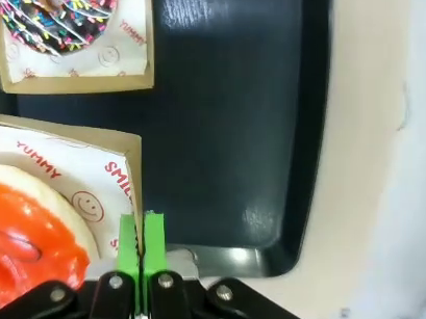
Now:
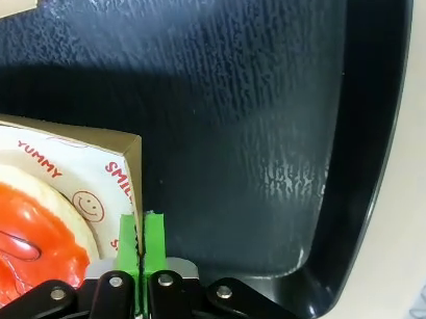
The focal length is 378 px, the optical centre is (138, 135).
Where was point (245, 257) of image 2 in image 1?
[241, 234]
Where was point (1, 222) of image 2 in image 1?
moved
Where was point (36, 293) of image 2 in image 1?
on the gripper
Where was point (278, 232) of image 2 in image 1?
[261, 216]
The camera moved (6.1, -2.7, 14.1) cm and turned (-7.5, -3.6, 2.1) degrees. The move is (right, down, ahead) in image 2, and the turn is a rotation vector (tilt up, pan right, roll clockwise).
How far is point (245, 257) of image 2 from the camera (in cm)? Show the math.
In image 1: (241, 234)
Lens distortion: too large to triangulate
Estimated depth ≈ 21.0 cm
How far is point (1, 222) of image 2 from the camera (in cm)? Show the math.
In image 1: it moved, so can't triangulate
Estimated depth ≈ 15.2 cm
